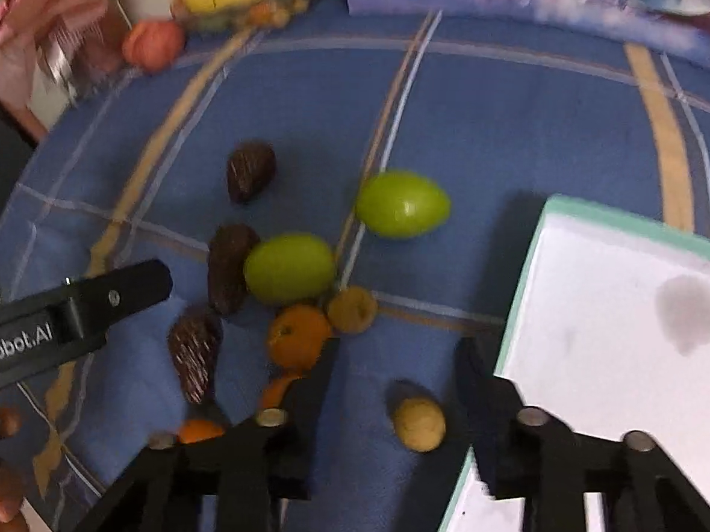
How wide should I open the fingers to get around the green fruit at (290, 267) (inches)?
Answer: 2.0 inches
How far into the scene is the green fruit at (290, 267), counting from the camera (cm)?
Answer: 18.4 centimeters
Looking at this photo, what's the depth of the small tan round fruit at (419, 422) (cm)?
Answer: 15.5 centimeters
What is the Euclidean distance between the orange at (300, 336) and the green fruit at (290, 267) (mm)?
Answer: 36 millimeters
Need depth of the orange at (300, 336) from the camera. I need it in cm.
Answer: 17.3 centimeters
